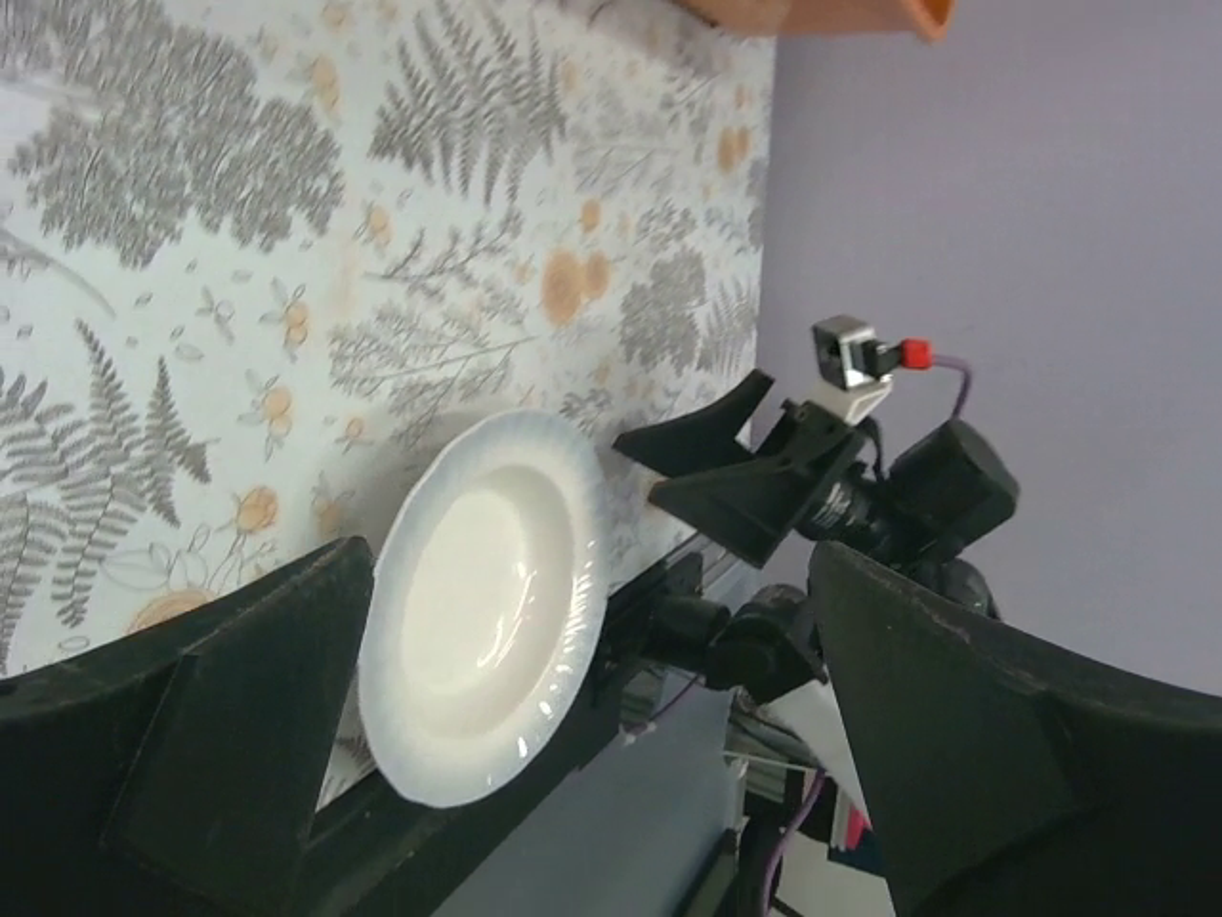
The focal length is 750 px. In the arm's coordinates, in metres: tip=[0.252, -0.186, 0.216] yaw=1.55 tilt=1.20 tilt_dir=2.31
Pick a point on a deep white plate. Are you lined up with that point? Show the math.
Deep white plate: at (489, 581)
Spot straight below the gripper: (73, 468)
Error right in the picture ≈ 0.218 m
Error up in the picture ≈ -0.104 m
Picture right, in the arm's axes = (cos(yaw), sin(yaw)) = (cos(1.55), sin(1.55)) = (0.021, 1.000)
Picture up, in the arm's axes = (-sin(yaw), cos(yaw)) = (-1.000, 0.021)
Move = error right × picture right + error up × picture up = 0.218 × (0.021, 1.000) + (-0.104) × (-1.000, 0.021) = (0.109, 0.216) m
Goal = tip + move = (0.252, -0.186) + (0.109, 0.216) = (0.361, 0.030) m
Length of the move = √(0.109² + 0.216²) = 0.242 m
Lined up (within 0.02 m)? 0.242 ≥ 0.02, so no
